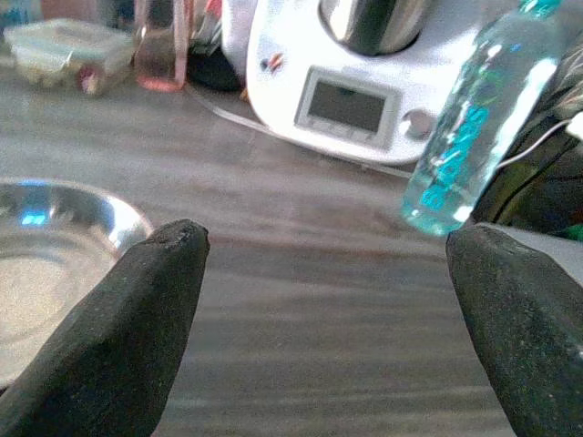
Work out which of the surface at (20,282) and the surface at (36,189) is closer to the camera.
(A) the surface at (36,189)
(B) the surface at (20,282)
B
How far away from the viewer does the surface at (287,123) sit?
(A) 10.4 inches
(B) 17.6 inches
B
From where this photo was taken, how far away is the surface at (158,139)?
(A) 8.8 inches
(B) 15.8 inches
B
